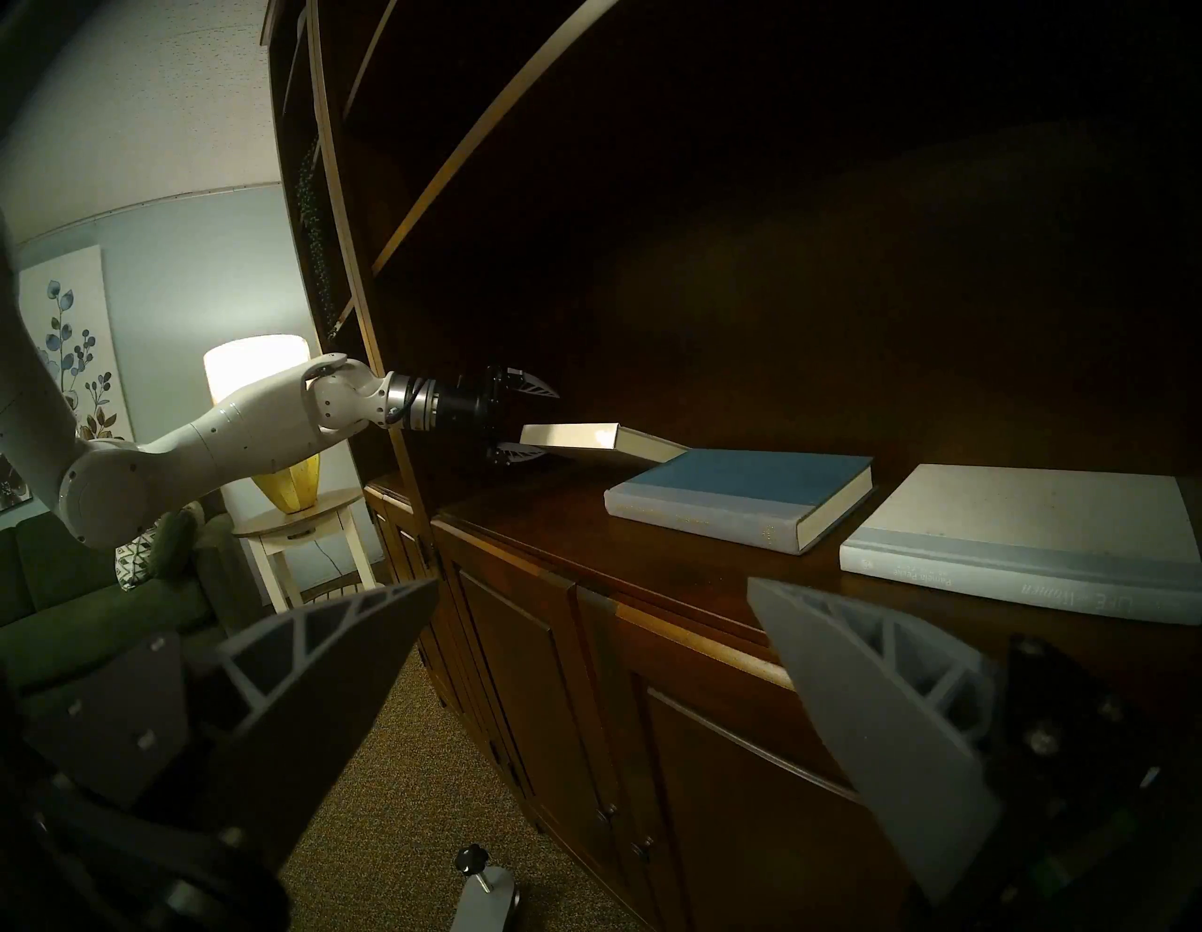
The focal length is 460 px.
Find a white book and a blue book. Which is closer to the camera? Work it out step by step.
White book: at (974, 541), depth ≈ 26.6 cm
Blue book: at (744, 496), depth ≈ 41.8 cm
Compare the depths: 26.6 < 41.8
Answer: white book
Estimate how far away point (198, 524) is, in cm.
166.8
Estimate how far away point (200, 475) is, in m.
0.480
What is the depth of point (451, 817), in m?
0.982
